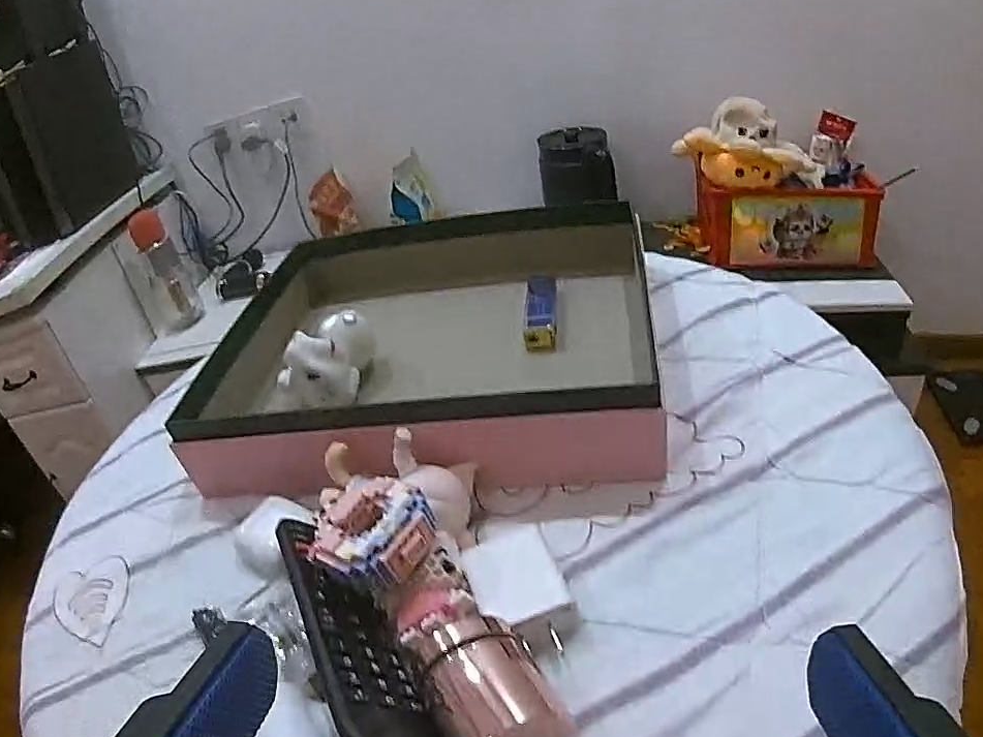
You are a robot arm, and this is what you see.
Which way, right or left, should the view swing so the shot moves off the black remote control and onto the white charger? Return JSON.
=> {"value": "right"}
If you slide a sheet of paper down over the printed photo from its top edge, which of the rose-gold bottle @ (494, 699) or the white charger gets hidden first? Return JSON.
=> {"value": "the white charger"}
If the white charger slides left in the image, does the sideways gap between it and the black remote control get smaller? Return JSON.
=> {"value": "yes"}
